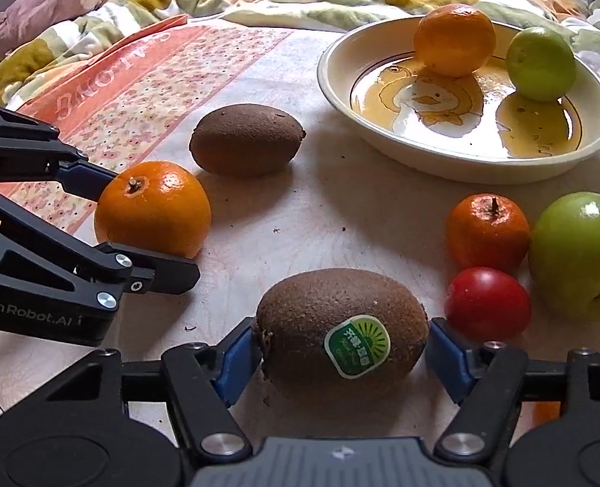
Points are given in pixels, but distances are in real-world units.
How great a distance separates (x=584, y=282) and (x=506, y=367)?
77mm

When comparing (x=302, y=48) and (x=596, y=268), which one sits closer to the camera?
(x=596, y=268)

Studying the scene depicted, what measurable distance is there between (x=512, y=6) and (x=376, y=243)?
0.780 metres

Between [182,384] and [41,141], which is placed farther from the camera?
[41,141]

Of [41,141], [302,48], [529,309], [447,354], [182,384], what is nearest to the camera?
[182,384]

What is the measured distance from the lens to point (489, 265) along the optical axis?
155 mm

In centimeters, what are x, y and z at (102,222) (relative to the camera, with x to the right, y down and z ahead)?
(-9.2, -0.9, 17.5)

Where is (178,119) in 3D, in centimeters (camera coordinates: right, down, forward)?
(-9.3, -9.3, 29.0)

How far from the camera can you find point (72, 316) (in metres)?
0.109

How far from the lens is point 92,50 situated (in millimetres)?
846

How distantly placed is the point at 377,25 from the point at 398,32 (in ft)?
0.064

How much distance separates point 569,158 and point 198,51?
352mm

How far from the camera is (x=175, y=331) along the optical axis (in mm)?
178

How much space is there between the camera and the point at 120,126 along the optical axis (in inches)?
11.88

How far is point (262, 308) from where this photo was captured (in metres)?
0.128

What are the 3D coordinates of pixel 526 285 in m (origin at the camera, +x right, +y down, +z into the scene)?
(0.102, 0.020, 0.164)

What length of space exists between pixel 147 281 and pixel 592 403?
0.148 meters

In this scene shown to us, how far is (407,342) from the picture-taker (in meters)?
0.117

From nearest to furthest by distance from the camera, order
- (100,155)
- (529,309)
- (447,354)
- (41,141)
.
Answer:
(447,354) → (529,309) → (41,141) → (100,155)

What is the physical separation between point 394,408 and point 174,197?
12.7 centimetres

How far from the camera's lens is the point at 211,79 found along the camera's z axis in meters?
0.327

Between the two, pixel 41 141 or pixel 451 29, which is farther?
pixel 451 29

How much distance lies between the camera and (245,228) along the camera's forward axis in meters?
0.211
